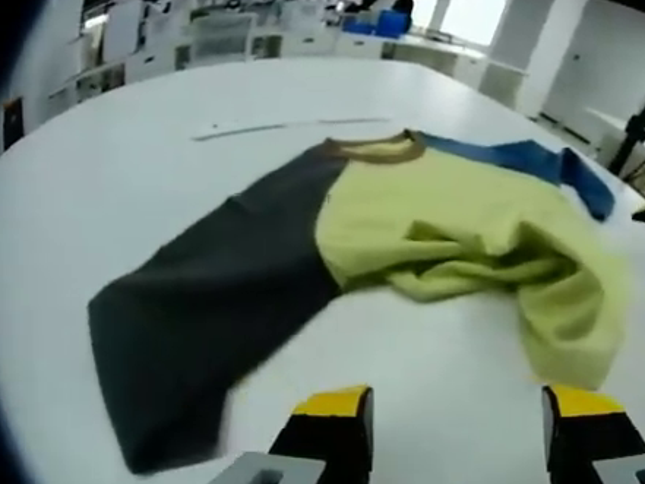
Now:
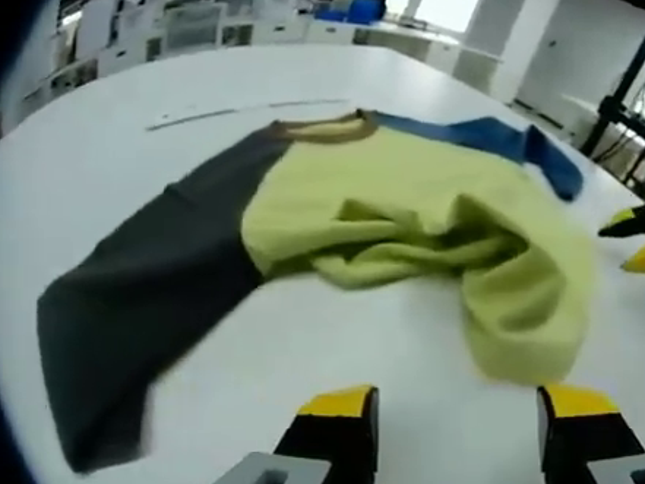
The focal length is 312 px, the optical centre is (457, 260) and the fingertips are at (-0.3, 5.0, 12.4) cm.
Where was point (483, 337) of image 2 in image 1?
[540, 345]
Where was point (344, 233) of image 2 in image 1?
[414, 251]
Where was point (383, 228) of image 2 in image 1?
[449, 248]
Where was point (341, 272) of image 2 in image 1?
[415, 287]
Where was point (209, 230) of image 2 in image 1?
[279, 243]
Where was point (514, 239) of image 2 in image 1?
[564, 260]
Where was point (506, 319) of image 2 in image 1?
[560, 329]
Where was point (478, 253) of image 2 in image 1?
[530, 272]
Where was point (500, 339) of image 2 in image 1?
[555, 347]
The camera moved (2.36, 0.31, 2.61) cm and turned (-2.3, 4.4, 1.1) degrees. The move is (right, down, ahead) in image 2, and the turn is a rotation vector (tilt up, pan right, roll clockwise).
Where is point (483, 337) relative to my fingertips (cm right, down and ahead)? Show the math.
Same point in image 1: (540, 345)
Lens distortion: too large to triangulate
Estimated depth: about 16.5 cm
Right of the camera = (x - centre x) * depth / focal length = (483 - 457) * 16.5 / 312 = 1.4 cm
Down from the camera = (y - centre y) * depth / focal length = (337 - 260) * 16.5 / 312 = 4.1 cm
Offset = (right, down, depth) - fingertips = (1.4, 4.1, 16.5) - (-0.3, 5.0, 12.4) = (1.7, -0.9, 4.1) cm
Between the fingers? no
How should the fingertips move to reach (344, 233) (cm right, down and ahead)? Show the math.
Same point in image 1: (414, 251)
Lens distortion: too large to triangulate
Estimated depth: about 17.6 cm
Right of the camera: about -6.7 cm
Down from the camera: about -1.6 cm
Offset = (right, down, depth) - fingertips = (-6.7, -1.6, 17.6) - (-0.3, 5.0, 12.4) = (-6.4, -6.6, 5.2) cm
Between the fingers? no
